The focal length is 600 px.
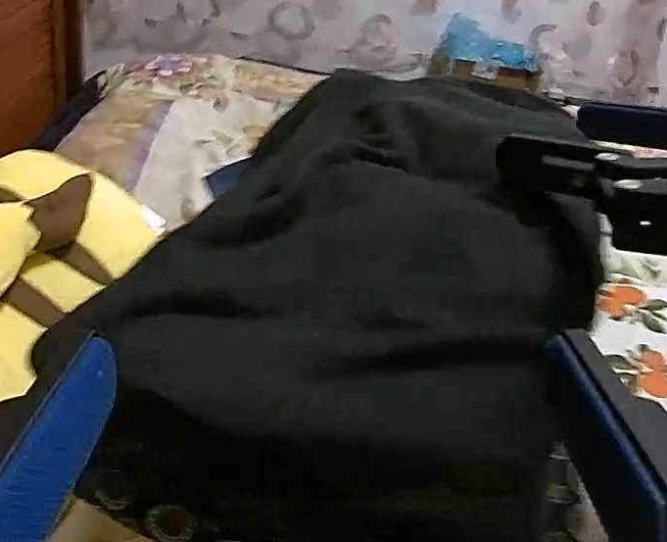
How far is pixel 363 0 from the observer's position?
1929mm

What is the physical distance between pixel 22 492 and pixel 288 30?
2.113m

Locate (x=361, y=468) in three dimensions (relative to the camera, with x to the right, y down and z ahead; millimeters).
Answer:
(7, 49, 143)

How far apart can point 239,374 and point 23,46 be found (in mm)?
1038

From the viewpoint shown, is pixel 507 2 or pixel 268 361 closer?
pixel 268 361

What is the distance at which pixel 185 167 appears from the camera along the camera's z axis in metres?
0.952

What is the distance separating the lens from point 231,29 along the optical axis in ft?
6.551

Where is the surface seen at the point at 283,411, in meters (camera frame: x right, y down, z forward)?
(-0.012, 0.034, 0.143)

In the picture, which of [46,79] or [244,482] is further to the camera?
[46,79]

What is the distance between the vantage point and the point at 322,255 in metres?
0.174

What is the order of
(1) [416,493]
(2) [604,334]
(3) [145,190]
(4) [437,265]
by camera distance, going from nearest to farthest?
1. (1) [416,493]
2. (4) [437,265]
3. (2) [604,334]
4. (3) [145,190]

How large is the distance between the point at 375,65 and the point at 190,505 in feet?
6.794

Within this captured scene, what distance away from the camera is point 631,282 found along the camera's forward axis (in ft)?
1.295

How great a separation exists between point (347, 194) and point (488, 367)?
69mm

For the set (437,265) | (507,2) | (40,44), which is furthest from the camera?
(507,2)

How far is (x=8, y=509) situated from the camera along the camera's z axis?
70mm

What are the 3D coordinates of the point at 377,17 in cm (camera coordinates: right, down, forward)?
(15.6, -87.3, 196.2)

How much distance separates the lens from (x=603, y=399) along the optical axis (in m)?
0.089

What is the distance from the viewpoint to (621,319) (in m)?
0.362

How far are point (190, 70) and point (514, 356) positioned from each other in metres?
1.281

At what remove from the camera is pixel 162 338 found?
0.154m

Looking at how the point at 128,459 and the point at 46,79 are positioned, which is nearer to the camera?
the point at 128,459

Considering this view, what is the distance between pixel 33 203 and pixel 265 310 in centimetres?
34.6
